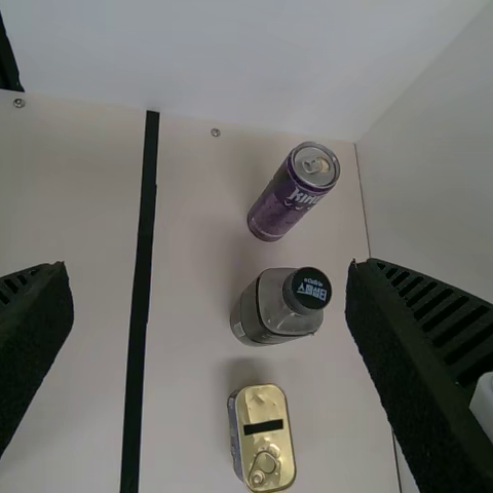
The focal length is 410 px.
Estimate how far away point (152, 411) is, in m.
0.429
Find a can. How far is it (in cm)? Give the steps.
Pixel: (294, 193)
Opposite edges: (274, 175), (309, 210)
Apparent size = √((309 − 274)² + (210 − 175)²) = 49 px
Actual size ≈ 5.4 cm
Distance = focal length × actual size / apparent size = 410 × 5.4 / 49 = 45.2 cm
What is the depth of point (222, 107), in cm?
55.6
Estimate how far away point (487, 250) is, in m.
0.394
